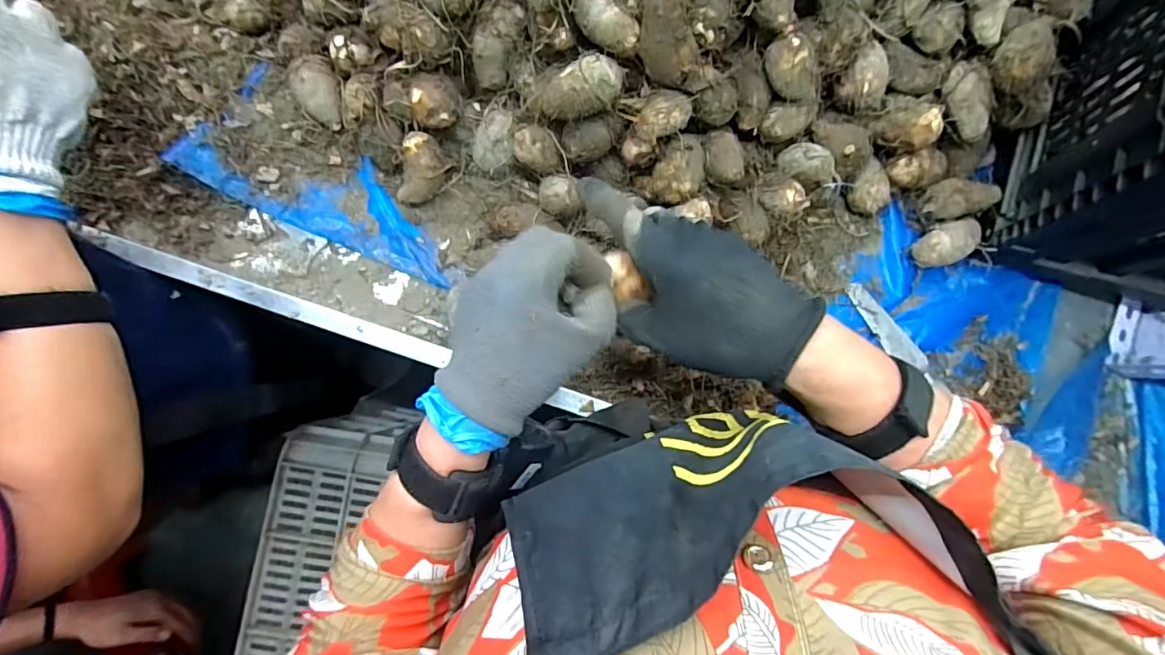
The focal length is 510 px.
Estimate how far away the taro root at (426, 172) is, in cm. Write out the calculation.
Opposite edges: (421, 131), (421, 204)
Physical size ≈ 7.1 cm
Size in the image = 204 − 131 = 73 px
Distance = focal length × physical size ÷ size in the image = 510 × 7.1 ÷ 73 = 49.6 cm
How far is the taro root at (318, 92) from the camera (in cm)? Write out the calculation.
Opposite edges: (295, 59), (341, 128)
Physical size ≈ 8.1 cm
Size in the image = √((341 − 295)² + (128 − 59)²) = 83 px
Distance = focal length × physical size ÷ size in the image = 510 × 8.1 ÷ 83 = 49.8 cm
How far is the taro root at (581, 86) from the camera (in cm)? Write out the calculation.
Opposite edges: (527, 104), (624, 73)
Physical size ≈ 8.3 cm
Size in the image = √((624 − 527)² + (104 − 73)²) = 102 px
Distance = focal length × physical size ÷ size in the image = 510 × 8.3 ÷ 102 = 41.5 cm
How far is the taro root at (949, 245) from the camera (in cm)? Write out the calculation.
Opposite edges: (909, 253), (981, 235)
Physical size ≈ 7.4 cm
Size in the image = √((981 − 909)² + (253 − 235)²) = 74 px
Distance = focal length × physical size ÷ size in the image = 510 × 7.4 ÷ 74 = 51.0 cm
